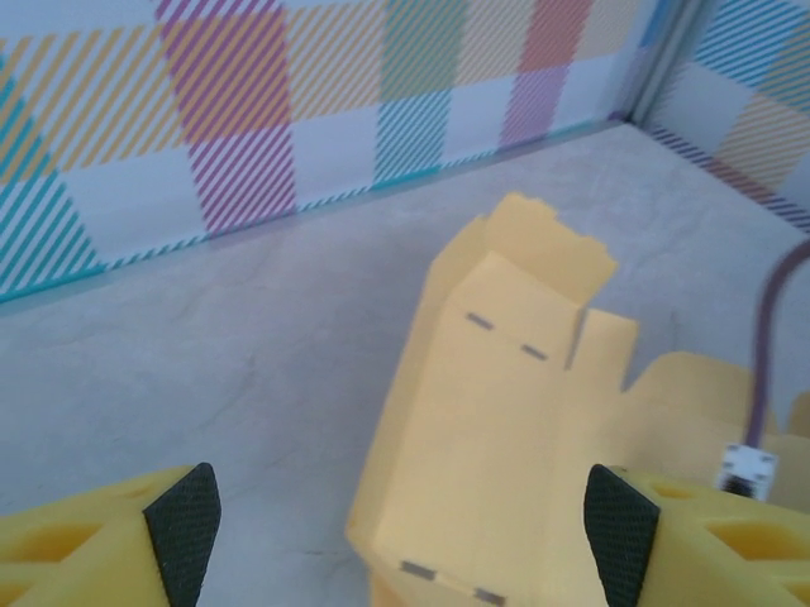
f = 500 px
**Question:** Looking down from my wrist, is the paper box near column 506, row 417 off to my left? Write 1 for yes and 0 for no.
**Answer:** 0

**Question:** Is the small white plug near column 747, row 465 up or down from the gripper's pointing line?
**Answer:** Down.

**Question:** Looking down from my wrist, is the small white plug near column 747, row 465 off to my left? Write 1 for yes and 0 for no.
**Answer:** 0

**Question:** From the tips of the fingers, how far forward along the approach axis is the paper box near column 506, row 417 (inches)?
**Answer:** 6.8 in.

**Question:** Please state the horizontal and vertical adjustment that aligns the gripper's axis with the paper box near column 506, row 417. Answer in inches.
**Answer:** Right 2.6 in / down 4.8 in.

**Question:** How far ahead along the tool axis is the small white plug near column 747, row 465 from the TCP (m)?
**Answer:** 0.110 m.

